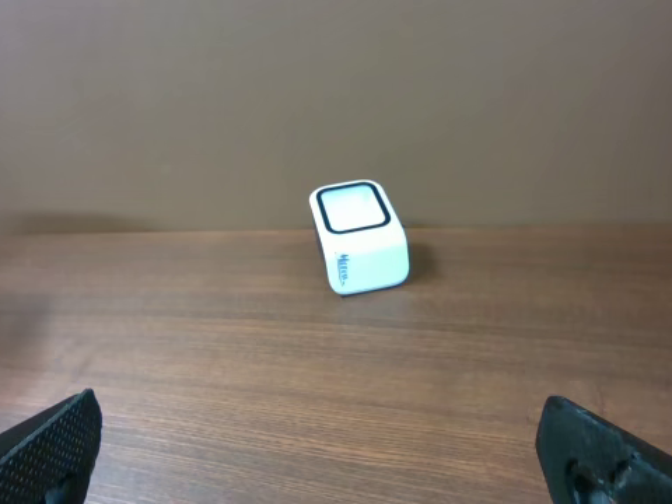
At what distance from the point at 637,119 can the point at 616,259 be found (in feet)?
0.527

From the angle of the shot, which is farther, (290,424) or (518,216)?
(518,216)

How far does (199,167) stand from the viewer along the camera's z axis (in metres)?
0.667

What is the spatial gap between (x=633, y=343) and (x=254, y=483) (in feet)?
1.037

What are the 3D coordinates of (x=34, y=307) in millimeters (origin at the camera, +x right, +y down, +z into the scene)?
(-376, 69, 548)

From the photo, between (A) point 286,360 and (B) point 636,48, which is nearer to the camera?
(A) point 286,360

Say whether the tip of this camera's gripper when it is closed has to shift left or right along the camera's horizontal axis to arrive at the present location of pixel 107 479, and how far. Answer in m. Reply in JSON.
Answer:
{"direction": "left", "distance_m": 0.155}

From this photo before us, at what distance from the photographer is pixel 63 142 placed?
70.1 cm

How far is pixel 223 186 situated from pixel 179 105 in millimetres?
128

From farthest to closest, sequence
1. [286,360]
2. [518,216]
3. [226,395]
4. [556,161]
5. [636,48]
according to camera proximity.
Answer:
1. [518,216]
2. [556,161]
3. [636,48]
4. [286,360]
5. [226,395]

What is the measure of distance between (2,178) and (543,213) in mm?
871

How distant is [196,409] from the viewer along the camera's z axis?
1.182ft

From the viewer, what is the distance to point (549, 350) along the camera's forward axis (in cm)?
37.9

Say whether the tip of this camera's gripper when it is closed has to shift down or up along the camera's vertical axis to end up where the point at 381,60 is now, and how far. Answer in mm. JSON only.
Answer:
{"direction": "up", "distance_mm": 263}

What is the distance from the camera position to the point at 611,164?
54.2 cm

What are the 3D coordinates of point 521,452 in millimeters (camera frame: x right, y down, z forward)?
(119, 129, 295)

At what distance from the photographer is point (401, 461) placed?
0.298 m

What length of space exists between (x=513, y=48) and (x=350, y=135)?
0.210m

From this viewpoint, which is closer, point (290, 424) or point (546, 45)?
point (290, 424)

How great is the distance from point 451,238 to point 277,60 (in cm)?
31.5

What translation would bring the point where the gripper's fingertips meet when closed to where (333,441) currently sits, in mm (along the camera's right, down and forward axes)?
(2, 99, 223)

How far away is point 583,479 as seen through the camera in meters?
0.082

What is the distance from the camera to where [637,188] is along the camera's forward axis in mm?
547

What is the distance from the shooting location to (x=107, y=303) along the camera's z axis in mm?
534

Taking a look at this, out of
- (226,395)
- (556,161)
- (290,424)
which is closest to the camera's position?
(290,424)

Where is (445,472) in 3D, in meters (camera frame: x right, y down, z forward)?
(0.069, 0.139, 0.287)

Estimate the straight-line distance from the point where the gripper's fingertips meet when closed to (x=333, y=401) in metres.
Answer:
0.271
